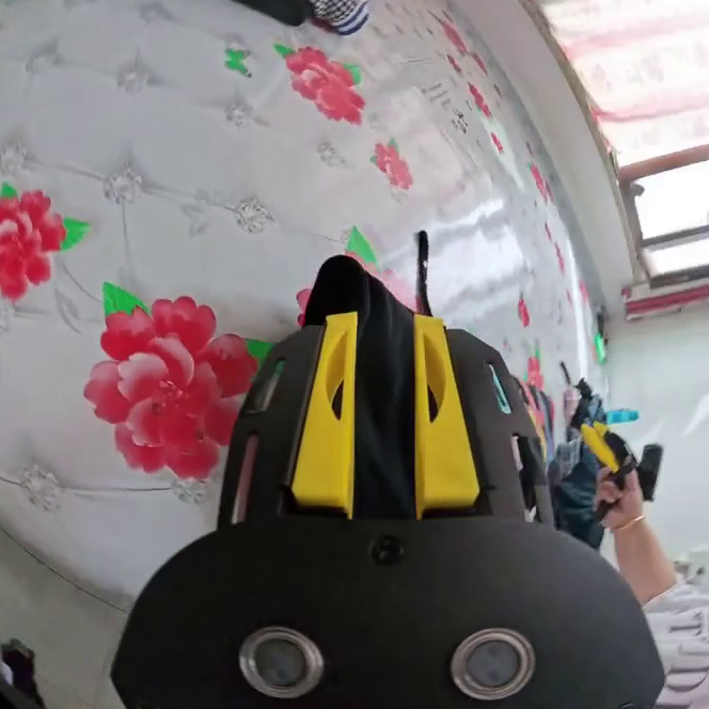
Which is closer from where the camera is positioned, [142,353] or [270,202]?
[142,353]

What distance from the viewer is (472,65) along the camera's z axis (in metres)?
0.670

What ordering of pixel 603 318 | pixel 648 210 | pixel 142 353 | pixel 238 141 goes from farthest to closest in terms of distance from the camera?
pixel 603 318 → pixel 648 210 → pixel 238 141 → pixel 142 353

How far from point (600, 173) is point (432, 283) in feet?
4.675

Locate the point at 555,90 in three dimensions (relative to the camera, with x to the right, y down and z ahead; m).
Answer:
(0.848, -1.136, 0.776)

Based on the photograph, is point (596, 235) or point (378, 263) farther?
point (596, 235)

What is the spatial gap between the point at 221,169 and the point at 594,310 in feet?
6.653

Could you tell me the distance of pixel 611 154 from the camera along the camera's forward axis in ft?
2.985

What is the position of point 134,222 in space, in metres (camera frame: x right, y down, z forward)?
(-0.155, -0.084, 0.165)

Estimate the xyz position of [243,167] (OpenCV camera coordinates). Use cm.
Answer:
(-9.8, -15.4, 21.6)

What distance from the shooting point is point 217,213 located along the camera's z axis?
7.98 inches

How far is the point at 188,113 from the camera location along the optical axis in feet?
0.591

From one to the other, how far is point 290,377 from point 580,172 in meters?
1.676

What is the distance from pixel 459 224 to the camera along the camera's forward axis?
17.22 inches

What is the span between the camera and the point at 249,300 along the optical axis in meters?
0.217

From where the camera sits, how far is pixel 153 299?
0.175 metres

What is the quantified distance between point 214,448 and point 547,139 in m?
1.651

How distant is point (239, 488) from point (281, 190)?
0.247 metres

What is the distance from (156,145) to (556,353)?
0.941 metres

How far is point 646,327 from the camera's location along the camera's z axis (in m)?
1.306

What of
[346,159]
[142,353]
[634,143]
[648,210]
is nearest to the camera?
[142,353]

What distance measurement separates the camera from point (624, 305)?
1401 mm

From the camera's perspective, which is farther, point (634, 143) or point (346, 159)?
point (634, 143)
